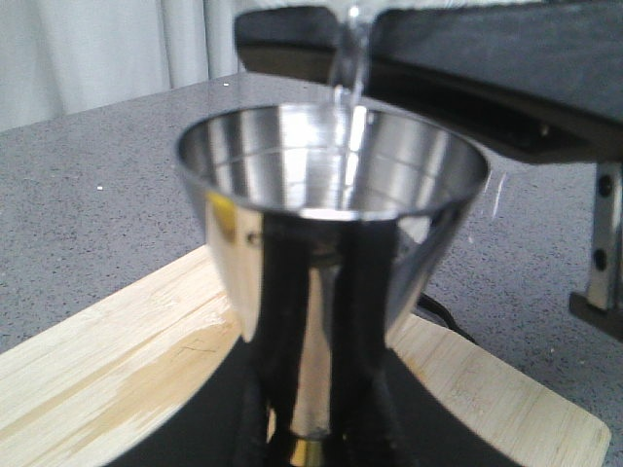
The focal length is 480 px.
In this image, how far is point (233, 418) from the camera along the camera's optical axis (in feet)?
0.23

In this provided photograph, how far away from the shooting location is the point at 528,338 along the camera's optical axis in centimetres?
34.2

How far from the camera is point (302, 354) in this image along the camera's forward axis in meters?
0.07

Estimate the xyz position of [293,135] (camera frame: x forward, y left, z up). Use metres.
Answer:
(0.110, 0.004, 0.018)

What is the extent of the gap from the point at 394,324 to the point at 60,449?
0.23m

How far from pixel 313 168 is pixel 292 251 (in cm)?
5.5

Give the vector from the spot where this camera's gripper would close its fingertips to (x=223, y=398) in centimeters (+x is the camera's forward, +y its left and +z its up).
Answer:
(-4.1, 1.3, 0.4)

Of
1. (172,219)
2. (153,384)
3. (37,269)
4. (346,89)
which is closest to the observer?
(346,89)

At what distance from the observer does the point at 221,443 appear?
6.5 centimetres

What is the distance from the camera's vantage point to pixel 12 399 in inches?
9.89

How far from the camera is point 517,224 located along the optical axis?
1.512ft

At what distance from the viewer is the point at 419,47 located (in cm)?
7.8

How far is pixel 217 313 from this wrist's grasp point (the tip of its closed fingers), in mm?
208

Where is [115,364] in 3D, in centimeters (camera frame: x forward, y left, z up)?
(27.5, 11.2, -8.6)

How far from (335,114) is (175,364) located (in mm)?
220

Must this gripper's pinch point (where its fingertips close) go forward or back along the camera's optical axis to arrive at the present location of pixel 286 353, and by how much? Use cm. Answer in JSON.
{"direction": "back", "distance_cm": 4.2}

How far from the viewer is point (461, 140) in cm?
9.5

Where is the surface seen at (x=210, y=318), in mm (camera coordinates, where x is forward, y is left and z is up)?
(309, 65, -67)

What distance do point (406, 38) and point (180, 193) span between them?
1.314ft

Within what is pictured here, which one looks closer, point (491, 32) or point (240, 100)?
point (491, 32)

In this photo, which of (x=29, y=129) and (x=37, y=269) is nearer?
(x=37, y=269)

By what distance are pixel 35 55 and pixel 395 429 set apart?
0.59 metres

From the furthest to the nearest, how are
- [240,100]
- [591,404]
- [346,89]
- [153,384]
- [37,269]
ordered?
[240,100] → [37,269] → [591,404] → [153,384] → [346,89]

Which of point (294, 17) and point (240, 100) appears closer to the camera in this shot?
point (294, 17)

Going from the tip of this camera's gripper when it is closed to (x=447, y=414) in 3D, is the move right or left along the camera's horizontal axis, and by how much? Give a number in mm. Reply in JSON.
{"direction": "right", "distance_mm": 20}

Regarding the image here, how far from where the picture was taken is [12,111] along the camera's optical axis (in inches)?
20.61

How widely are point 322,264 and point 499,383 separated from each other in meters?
0.27
